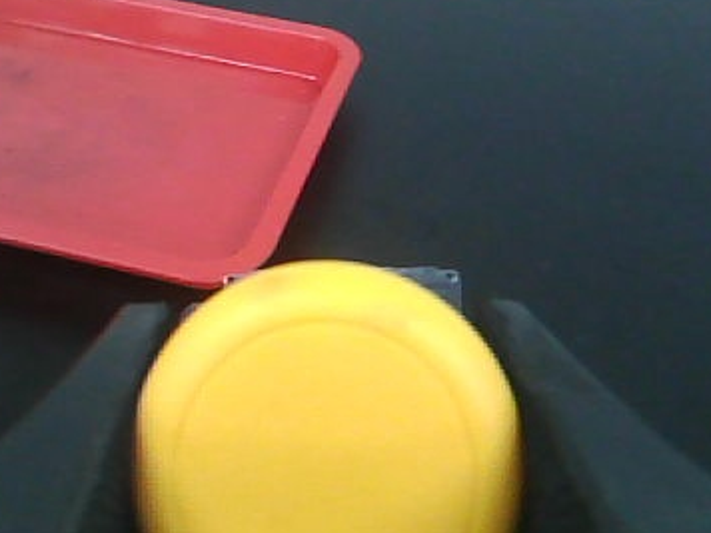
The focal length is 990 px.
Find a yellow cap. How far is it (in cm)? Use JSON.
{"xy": [328, 472], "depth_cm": 8.6}
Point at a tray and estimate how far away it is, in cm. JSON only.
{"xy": [106, 126], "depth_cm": 62.8}
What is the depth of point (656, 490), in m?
0.077
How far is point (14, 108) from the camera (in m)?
0.639
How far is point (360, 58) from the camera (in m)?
0.657
